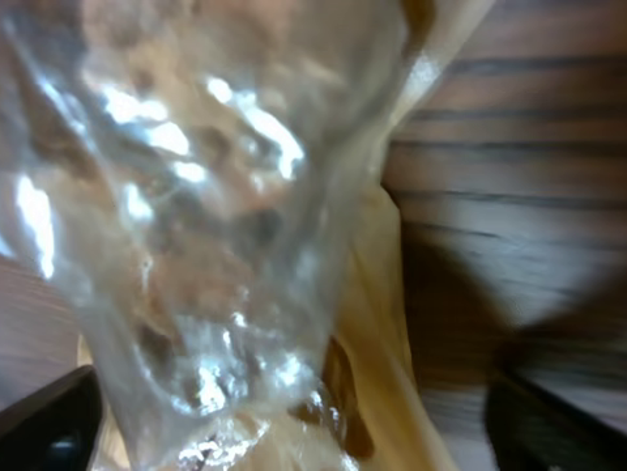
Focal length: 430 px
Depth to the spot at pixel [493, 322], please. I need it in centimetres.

~8.8 centimetres

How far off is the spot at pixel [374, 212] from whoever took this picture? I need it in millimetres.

~88 millimetres

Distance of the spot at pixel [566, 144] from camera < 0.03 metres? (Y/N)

N

